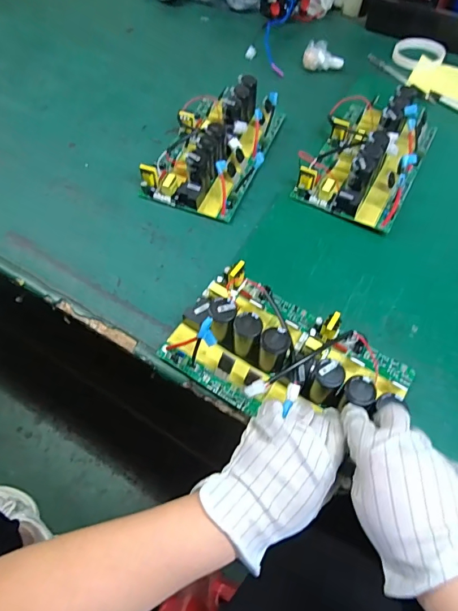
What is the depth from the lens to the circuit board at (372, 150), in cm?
58.2
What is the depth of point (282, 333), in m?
0.397
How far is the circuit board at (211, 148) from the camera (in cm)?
59.2
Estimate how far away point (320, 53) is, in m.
0.707
